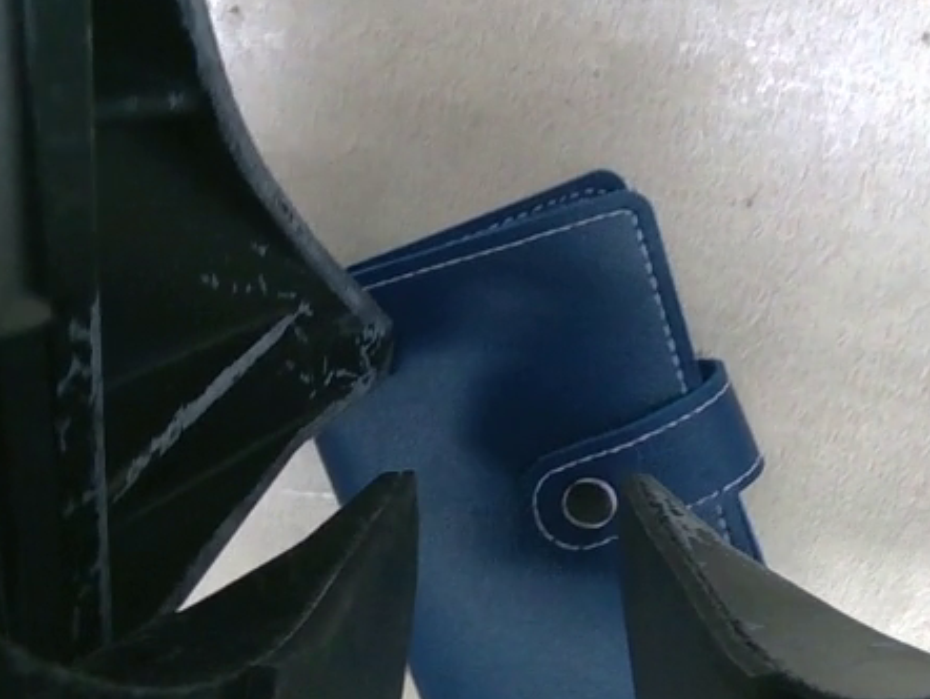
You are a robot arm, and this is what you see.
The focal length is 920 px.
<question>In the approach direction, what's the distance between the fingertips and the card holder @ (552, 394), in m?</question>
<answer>0.026 m from the fingertips.</answer>
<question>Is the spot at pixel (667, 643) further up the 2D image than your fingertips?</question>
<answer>No.</answer>
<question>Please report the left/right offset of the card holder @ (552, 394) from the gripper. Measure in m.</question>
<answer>Just about 0.006 m to the right.</answer>
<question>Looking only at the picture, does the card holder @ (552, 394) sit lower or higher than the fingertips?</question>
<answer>In the picture, the card holder @ (552, 394) appears higher than the fingertips.</answer>
